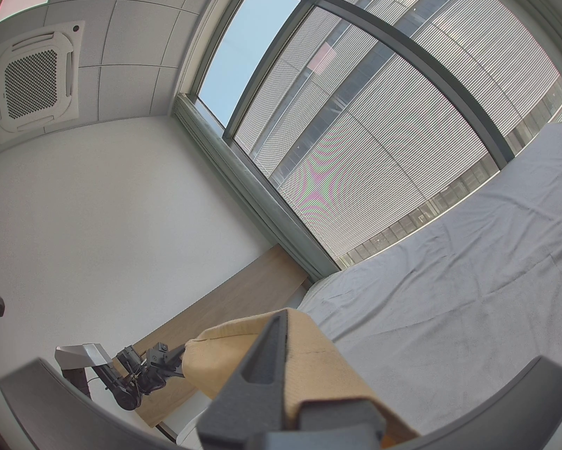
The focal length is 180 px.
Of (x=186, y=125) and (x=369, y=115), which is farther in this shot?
(x=186, y=125)

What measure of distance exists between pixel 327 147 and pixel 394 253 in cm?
83.1

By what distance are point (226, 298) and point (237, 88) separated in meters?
1.843

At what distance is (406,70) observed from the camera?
713 millimetres

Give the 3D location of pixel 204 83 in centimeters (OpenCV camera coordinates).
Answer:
(-93.9, -167.9, 172.9)

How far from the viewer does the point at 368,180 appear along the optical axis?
110.7 cm

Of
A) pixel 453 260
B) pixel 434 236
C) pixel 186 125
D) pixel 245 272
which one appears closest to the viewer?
pixel 453 260

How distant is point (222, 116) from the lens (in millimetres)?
1738

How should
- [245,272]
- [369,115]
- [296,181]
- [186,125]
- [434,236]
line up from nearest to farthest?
[434,236]
[369,115]
[245,272]
[296,181]
[186,125]

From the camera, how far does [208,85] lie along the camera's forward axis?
171.1 cm

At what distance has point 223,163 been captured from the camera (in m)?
1.600

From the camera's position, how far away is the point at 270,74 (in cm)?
124.0

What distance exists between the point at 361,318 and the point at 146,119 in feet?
8.872

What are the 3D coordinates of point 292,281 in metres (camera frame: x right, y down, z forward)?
(0.091, 0.459, 1.448)

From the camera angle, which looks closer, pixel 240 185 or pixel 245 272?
pixel 245 272

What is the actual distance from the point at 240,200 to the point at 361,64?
145.1 cm

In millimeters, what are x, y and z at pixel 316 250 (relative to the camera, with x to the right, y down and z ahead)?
(285, 207, 1426)

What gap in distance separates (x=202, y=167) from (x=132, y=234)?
97.1 cm

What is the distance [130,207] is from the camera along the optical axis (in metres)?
1.134

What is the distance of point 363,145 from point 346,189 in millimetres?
324

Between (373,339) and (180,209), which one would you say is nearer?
(373,339)

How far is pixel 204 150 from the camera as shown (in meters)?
1.713

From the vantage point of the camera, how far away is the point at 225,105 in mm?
1659
